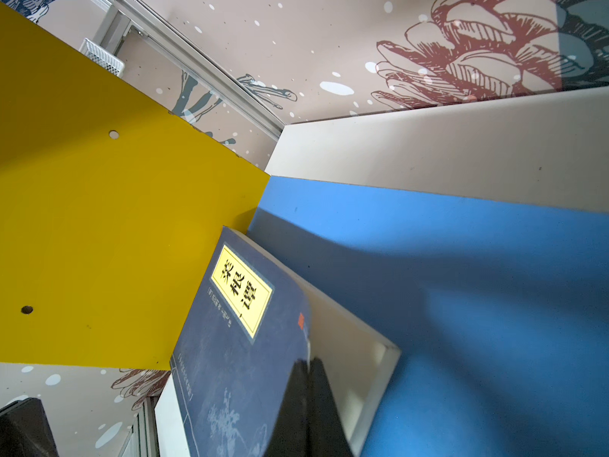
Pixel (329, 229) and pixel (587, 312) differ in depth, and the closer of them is pixel (587, 312).
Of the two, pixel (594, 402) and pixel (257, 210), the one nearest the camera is pixel (594, 402).
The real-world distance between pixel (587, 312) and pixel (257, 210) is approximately 234mm.
